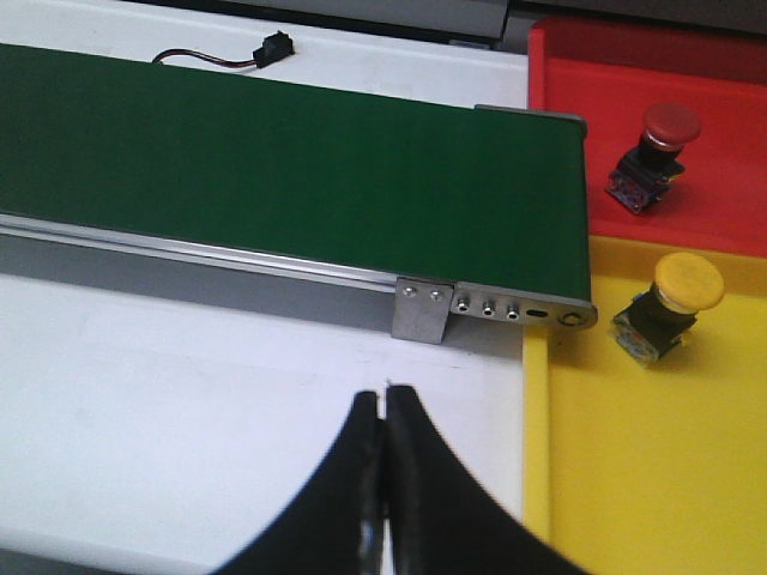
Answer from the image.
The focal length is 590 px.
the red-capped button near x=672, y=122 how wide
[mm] around 36 mm
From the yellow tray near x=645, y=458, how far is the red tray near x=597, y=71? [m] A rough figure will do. around 0.36 m
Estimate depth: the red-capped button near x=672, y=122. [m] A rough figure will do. around 0.40 m
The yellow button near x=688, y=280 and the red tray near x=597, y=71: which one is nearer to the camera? the yellow button
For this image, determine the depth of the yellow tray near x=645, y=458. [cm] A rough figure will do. around 35 cm
